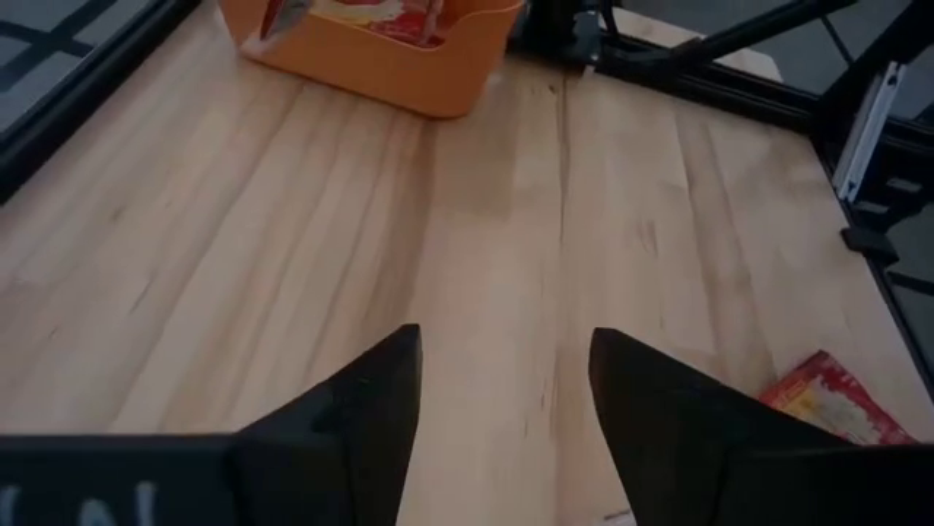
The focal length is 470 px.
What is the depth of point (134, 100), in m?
0.381
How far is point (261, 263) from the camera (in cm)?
32.5
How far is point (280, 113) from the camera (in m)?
0.410
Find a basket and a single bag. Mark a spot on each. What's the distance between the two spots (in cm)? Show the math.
Basket: at (371, 59), depth ≈ 40.1 cm
Single bag: at (838, 398), depth ≈ 35.8 cm
Difference across the image ≈ 46.0 cm
Depth difference = 40.1 − 35.8 = 4.3 cm
Straight-line distance = √(difference across the image² + depth difference²) = √(46.0² + 4.3²) = 46.2 cm
